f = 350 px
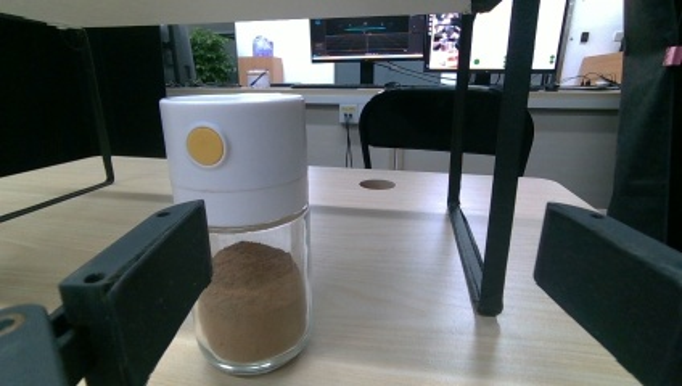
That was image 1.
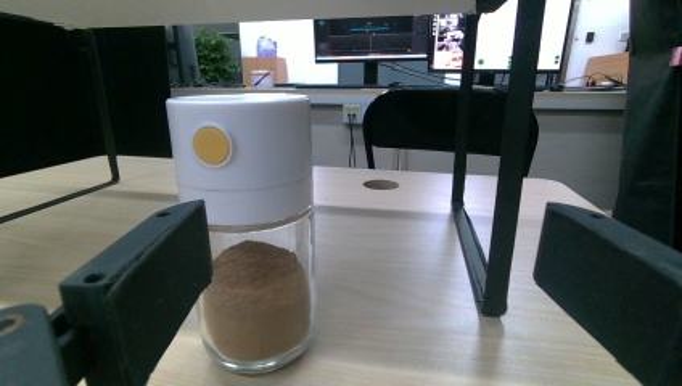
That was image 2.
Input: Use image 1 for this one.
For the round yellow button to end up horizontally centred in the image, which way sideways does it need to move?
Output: right
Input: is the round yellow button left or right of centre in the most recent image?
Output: left
